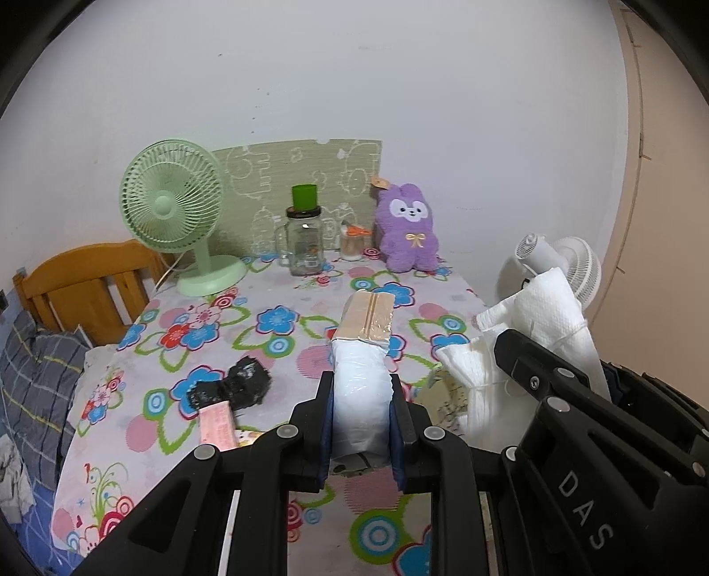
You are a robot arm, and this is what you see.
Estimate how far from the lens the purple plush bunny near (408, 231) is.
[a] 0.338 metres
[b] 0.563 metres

[b]

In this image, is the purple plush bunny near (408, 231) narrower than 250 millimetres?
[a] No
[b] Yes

[b]

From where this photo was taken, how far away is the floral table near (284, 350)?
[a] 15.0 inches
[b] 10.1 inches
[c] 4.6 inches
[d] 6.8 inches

[a]

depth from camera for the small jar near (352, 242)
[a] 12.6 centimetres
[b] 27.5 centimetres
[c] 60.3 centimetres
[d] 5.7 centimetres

[c]

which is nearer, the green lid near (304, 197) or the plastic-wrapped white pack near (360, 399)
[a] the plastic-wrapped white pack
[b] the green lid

[a]

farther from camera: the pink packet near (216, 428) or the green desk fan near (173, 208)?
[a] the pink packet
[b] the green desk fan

[b]

